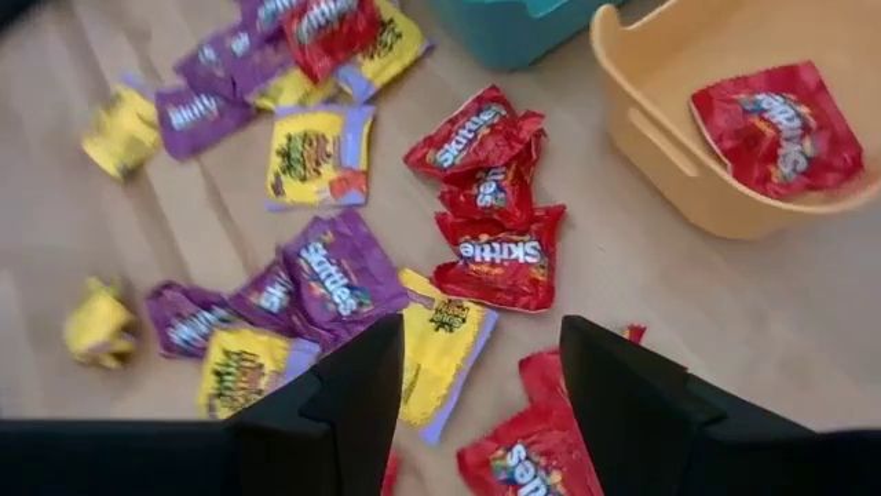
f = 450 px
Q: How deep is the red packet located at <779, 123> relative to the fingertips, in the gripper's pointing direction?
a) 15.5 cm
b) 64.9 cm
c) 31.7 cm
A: a) 15.5 cm
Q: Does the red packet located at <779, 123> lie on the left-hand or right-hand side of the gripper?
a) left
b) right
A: b) right
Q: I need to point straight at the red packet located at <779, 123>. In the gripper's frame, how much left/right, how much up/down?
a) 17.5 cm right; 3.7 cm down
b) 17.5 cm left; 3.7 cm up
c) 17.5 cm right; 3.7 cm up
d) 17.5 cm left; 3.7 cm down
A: c) 17.5 cm right; 3.7 cm up
